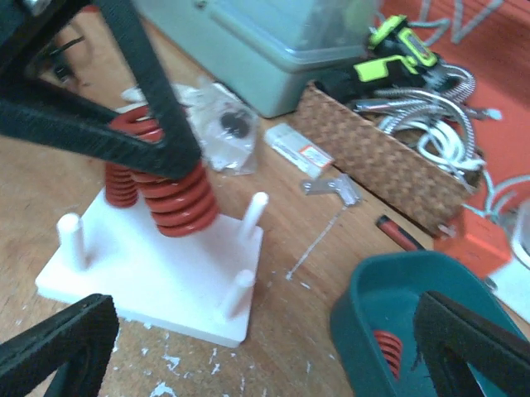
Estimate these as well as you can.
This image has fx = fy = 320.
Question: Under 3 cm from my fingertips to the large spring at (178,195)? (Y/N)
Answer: N

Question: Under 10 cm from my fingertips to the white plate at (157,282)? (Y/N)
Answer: N

